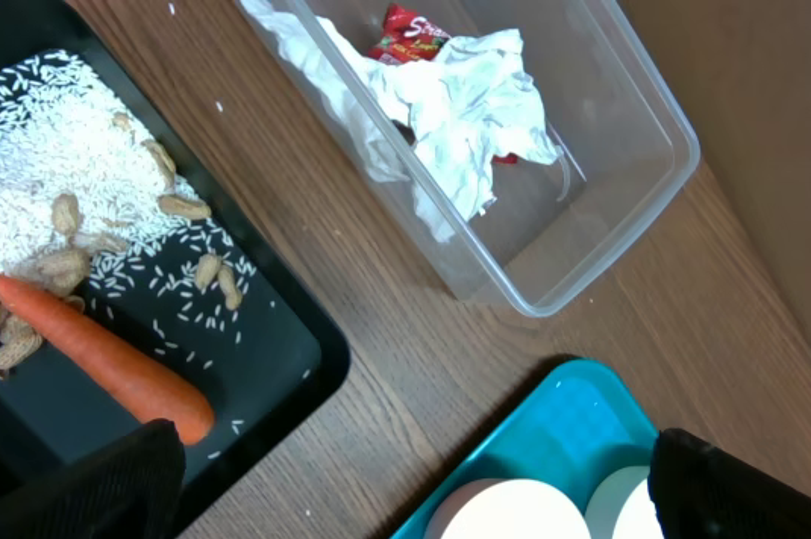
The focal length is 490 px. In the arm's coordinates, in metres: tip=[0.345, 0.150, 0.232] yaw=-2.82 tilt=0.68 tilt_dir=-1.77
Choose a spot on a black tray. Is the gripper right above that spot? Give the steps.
Black tray: pixel (267, 364)
Spot straight below the gripper: (276, 365)
Gap right in the picture ≈ -0.006 m
Gap up in the picture ≈ 0.001 m
Picture right, in the arm's axes = (cos(yaw), sin(yaw)) = (cos(-2.82), sin(-2.82)) = (-0.949, -0.316)
Picture up, in the arm's axes = (-sin(yaw), cos(yaw)) = (0.316, -0.949)
Move = gap right · picture right + gap up · picture up = -0.006 · (-0.949, -0.316) + 0.001 · (0.316, -0.949) = (0.006, 0.001) m
Goal = tip + move = (0.345, 0.150) + (0.006, 0.001) = (0.351, 0.151) m
Distance to move = √(0.006² + 0.001²) = 0.006 m
Lined up (within 0.02 m)? 0.006 < 0.02, so yes
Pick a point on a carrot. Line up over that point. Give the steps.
Carrot: pixel (99, 371)
Spot straight below the gripper: (276, 365)
Gap right in the picture ≈ -0.094 m
Gap up in the picture ≈ -0.001 m
Picture right, in the arm's axes = (cos(yaw), sin(yaw)) = (cos(-2.82), sin(-2.82)) = (-0.949, -0.316)
Picture up, in the arm's axes = (-sin(yaw), cos(yaw)) = (0.316, -0.949)
Move = gap right · picture right + gap up · picture up = -0.094 · (-0.949, -0.316) + (-0.001) · (0.316, -0.949) = (0.089, 0.031) m
Goal = tip + move = (0.345, 0.150) + (0.089, 0.031) = (0.434, 0.181) m
Distance to move = √(0.089² + 0.031²) = 0.094 m
Lined up already (within 0.02 m)? 0.094 ≥ 0.02, so no
